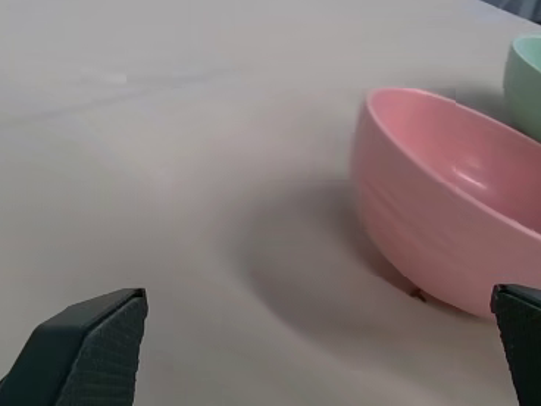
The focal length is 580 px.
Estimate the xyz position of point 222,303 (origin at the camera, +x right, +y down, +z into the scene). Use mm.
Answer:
(-19, 40, 229)

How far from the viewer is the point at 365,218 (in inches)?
9.60

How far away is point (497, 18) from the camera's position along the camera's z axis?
28.49 inches

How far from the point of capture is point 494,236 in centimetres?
19.3

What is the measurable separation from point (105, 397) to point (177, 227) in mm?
188

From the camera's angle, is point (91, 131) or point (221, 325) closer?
point (221, 325)

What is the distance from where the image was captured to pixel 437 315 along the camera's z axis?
0.247 m

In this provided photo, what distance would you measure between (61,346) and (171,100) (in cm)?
30.4

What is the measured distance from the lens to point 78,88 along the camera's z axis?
1.159 feet

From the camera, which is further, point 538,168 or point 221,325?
point 538,168

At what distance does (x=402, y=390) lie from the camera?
210 millimetres

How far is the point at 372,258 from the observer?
271 millimetres

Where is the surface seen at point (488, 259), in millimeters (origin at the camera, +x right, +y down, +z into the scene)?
(76, 20, 200)

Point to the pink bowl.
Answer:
(474, 194)

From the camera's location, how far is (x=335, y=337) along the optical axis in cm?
22.6

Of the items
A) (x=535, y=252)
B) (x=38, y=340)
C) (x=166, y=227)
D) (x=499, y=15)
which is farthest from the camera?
(x=499, y=15)

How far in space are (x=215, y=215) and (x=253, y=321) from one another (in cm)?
6.8

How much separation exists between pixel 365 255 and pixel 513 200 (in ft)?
0.274
